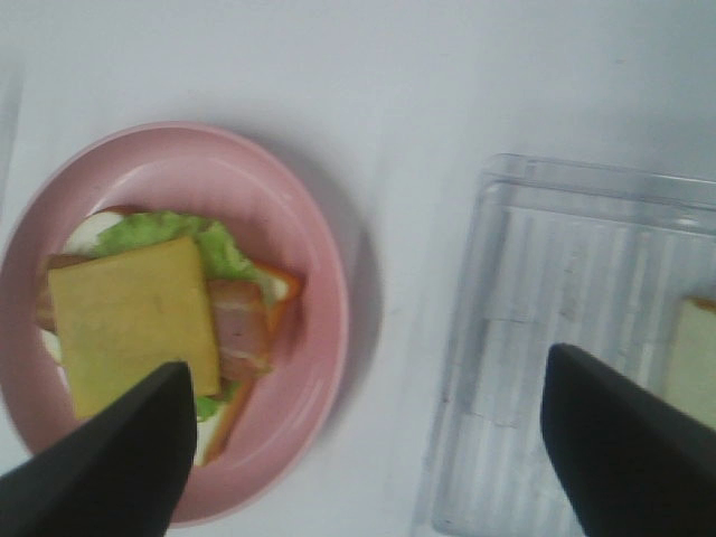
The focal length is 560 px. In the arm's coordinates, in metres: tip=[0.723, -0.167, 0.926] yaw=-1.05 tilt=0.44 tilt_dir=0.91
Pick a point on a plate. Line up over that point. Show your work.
Plate: at (195, 168)
Where the gripper would land: (408, 321)
Error right in the image ≈ -0.115 m
Error up in the image ≈ 0.082 m
Image right, in the arm's axes = (cos(yaw), sin(yaw)) = (cos(-1.05), sin(-1.05)) = (0.498, -0.867)
Image up, in the arm's axes = (-sin(yaw), cos(yaw)) = (0.867, 0.498)
Move = error right × image right + error up × image up = -0.115 × (0.498, -0.867) + 0.082 × (0.867, 0.498) = (0.014, 0.141) m
Goal = tip + move = (0.723, -0.167) + (0.014, 0.141) = (0.737, -0.026) m
Distance to move = √(0.014² + 0.141²) = 0.142 m
Lined up before moving (within 0.02 m)? 0.142 ≥ 0.02, so no
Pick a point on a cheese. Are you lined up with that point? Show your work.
Cheese: at (132, 312)
Where the gripper would land: (408, 321)
Error right in the image ≈ -0.138 m
Error up in the image ≈ 0.005 m
Image right, in the arm's axes = (cos(yaw), sin(yaw)) = (cos(-1.05), sin(-1.05)) = (0.498, -0.867)
Image up, in the arm's axes = (-sin(yaw), cos(yaw)) = (0.867, 0.498)
Move = error right × image right + error up × image up = -0.138 × (0.498, -0.867) + 0.005 × (0.867, 0.498) = (-0.064, 0.122) m
Goal = tip + move = (0.723, -0.167) + (-0.064, 0.122) = (0.659, -0.045) m
Distance to move = √((-0.064)² + 0.122²) = 0.138 m
Lined up (within 0.02 m)? 0.138 ≥ 0.02, so no
